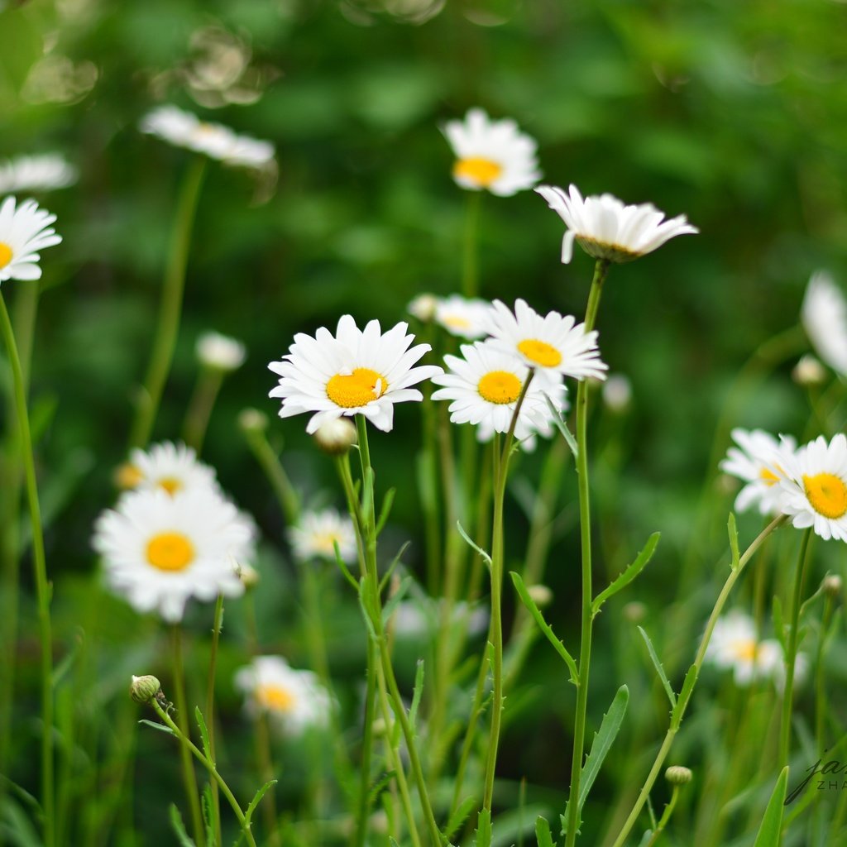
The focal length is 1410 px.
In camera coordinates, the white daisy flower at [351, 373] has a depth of 15.3 in.
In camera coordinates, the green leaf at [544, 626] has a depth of 14.2 in.
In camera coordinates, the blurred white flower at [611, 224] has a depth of 14.4 in.
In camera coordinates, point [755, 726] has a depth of 19.3 in.
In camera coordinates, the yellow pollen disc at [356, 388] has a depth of 14.9 in.
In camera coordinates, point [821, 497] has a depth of 15.4 in.
